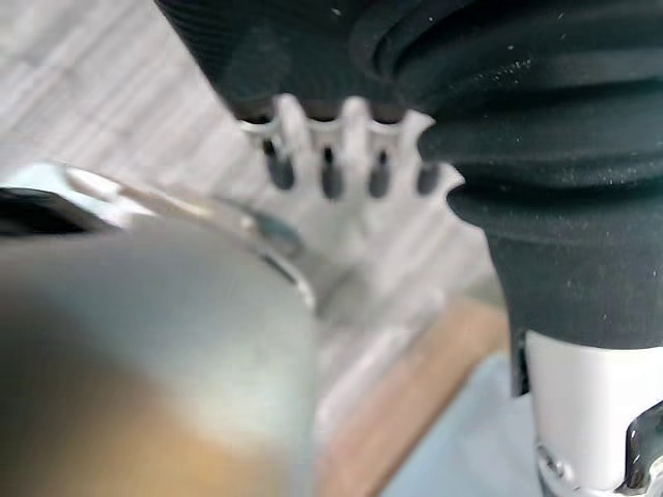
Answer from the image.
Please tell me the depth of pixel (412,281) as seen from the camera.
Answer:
0.598 m.
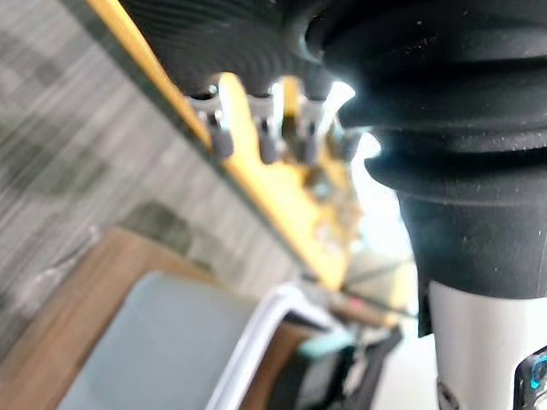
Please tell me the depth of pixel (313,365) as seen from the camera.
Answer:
0.318 m.
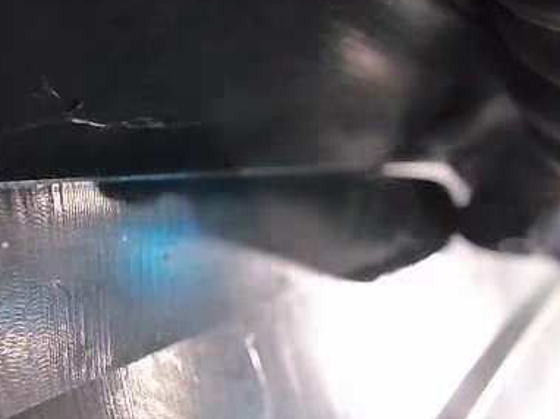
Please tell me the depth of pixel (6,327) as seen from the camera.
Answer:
0.064 m.
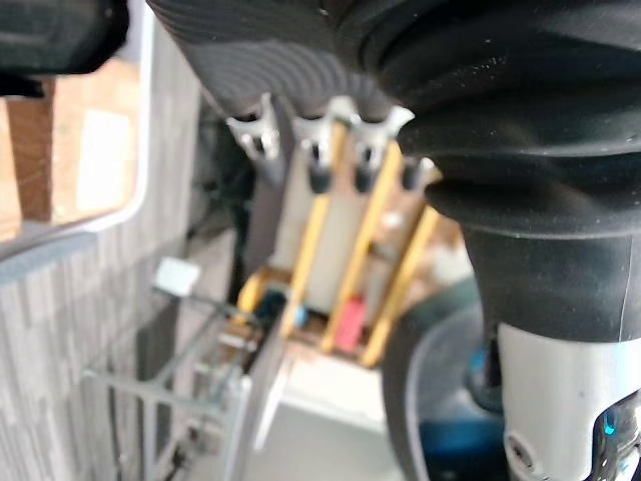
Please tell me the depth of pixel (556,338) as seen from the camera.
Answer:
0.062 m.
